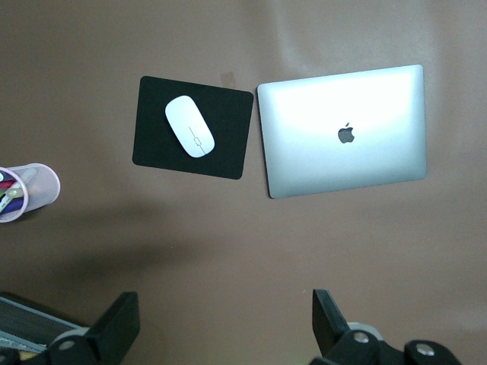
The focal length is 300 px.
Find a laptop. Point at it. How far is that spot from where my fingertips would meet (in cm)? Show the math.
Where the fingertips would meet: pixel (227, 297), depth ≈ 16.4 cm
Laptop: pixel (348, 131), depth ≈ 54.0 cm
Ahead = object depth - fingertip depth = 54.0 - 16.4 = 37.6 cm
Right of the fingertips ≈ 19.9 cm
Down from the fingertips ≈ -16.3 cm
Total distance = √(ahead² + right² + down²) = √(37.6² + 19.9² + (-16.3)²) = 45.6 cm
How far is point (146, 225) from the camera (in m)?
0.57
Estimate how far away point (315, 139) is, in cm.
54.1
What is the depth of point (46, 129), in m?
0.53
